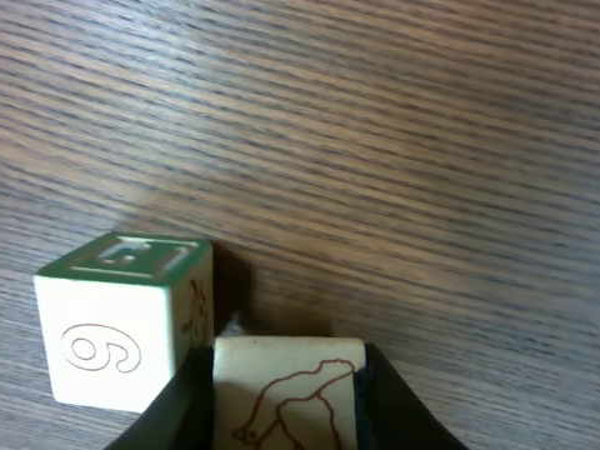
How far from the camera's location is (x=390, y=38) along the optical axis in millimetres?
88

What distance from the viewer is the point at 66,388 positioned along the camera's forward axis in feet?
0.275

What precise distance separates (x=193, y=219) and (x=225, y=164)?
1.7 cm

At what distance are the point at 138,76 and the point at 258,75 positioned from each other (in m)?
0.029

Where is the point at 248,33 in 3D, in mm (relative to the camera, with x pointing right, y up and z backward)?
(-12, 43, -90)

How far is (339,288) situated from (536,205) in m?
0.050

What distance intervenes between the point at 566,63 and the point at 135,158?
100mm

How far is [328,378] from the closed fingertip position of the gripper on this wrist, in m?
0.019

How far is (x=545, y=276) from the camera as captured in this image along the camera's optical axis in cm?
9.9

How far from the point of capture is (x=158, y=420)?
6.1cm

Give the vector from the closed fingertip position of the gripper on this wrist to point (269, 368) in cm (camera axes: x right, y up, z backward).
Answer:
(-0.3, 0.6, 1.7)

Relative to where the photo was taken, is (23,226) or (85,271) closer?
(85,271)

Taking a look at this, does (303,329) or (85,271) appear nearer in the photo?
(85,271)

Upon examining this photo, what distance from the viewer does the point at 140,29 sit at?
0.092 m

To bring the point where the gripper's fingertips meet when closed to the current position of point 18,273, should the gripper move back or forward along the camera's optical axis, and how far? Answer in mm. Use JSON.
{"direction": "forward", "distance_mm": 17}

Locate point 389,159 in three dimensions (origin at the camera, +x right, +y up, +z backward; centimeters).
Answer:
(2.1, 1.5, -9.5)

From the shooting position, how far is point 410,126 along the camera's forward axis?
0.093 metres

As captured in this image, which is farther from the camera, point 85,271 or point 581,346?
point 581,346

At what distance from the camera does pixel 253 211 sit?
10.1 cm

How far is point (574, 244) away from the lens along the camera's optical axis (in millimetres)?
97

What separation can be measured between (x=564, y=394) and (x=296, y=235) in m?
0.082

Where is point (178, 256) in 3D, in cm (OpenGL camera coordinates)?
(-2.8, -0.7, -9.3)

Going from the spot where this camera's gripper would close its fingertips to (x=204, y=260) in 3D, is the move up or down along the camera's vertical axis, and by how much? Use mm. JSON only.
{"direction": "up", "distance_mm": 26}

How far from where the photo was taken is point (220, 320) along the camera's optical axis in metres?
0.110

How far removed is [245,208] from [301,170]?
0.67 inches
